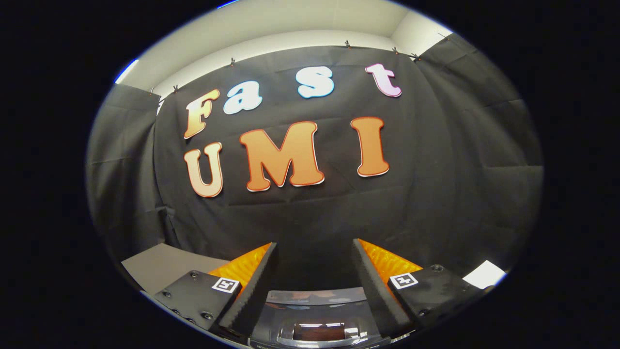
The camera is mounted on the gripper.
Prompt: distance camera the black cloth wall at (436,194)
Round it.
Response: 71 centimetres

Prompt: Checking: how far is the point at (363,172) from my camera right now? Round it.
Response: 70 centimetres

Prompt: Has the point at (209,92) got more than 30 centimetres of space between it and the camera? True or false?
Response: True

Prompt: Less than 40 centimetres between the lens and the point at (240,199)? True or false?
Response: False

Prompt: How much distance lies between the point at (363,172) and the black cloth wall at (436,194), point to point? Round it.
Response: 52 centimetres

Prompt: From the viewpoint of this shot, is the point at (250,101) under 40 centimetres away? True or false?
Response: False

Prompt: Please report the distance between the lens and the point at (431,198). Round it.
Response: 71 centimetres

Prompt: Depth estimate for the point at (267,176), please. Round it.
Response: 71 centimetres

